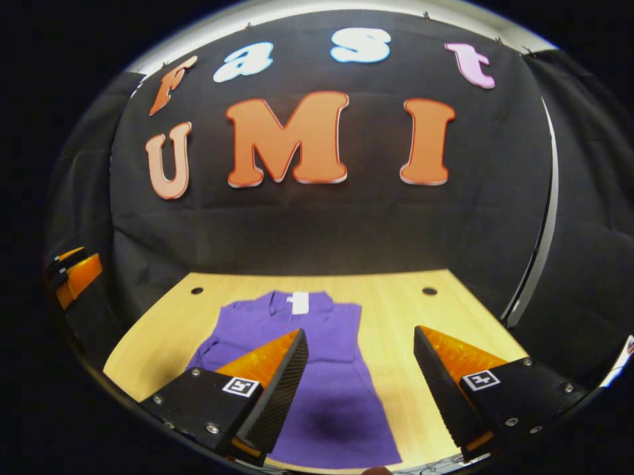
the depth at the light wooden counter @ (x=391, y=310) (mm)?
553
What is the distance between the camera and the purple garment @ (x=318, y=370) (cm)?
34.7
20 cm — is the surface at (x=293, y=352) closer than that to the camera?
yes
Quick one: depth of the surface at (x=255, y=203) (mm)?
637
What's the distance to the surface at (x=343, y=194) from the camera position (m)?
0.605
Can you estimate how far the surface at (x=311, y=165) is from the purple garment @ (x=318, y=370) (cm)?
56.5
